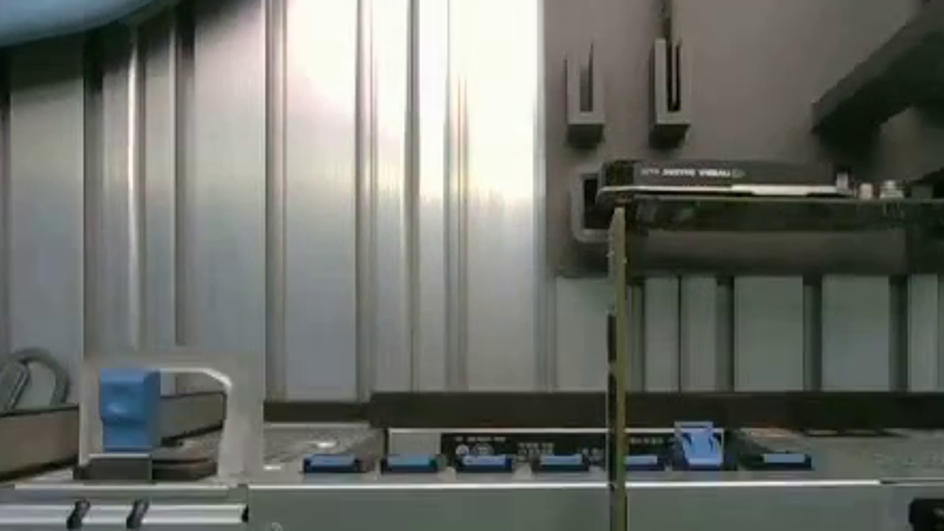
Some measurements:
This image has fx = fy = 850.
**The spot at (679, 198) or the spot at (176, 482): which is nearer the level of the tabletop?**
Of the spot at (679, 198) and the spot at (176, 482), the spot at (679, 198) is lower.

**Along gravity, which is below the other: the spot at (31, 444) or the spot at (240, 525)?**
Of the spot at (31, 444) and the spot at (240, 525), the spot at (31, 444) is lower.

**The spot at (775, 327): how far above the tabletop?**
Relative to the tabletop, the height of the spot at (775, 327) is 0.0 in.

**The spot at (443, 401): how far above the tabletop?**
Relative to the tabletop, the height of the spot at (443, 401) is 0.6 in.

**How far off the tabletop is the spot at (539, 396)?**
The spot at (539, 396) is 0.6 in above the tabletop.

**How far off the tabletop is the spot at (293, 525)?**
Measured up from the tabletop, the spot at (293, 525) is at 6.6 in.

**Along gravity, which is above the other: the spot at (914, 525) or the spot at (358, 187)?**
Of the spot at (914, 525) and the spot at (358, 187), the spot at (914, 525) is higher.

